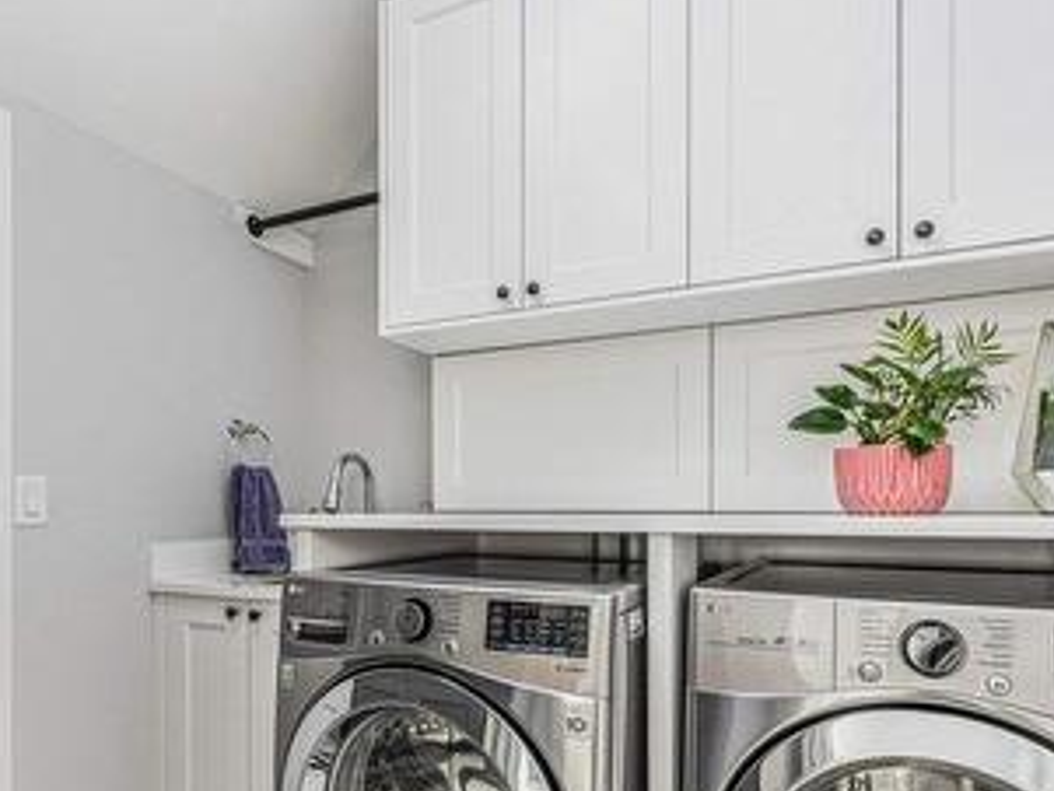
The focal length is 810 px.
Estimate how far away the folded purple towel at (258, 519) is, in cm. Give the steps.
Edges: (251, 463), (261, 575)
Physical size ≈ 32.2 cm
Apparent size = sqrt((261 - 251)^2 + (575 - 463)^2) = 112 px
Depth = focal length * physical size / apparent size = 810 * 32.2 / 112 = 232.9 cm
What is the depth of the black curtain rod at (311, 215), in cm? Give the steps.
Edges: (245, 227), (378, 202)
Physical size ≈ 39.1 cm
Apparent size = sqrt((378 - 245)^2 + (227 - 202)^2) = 135 px
Depth = focal length * physical size / apparent size = 810 * 39.1 / 135 = 234.6 cm
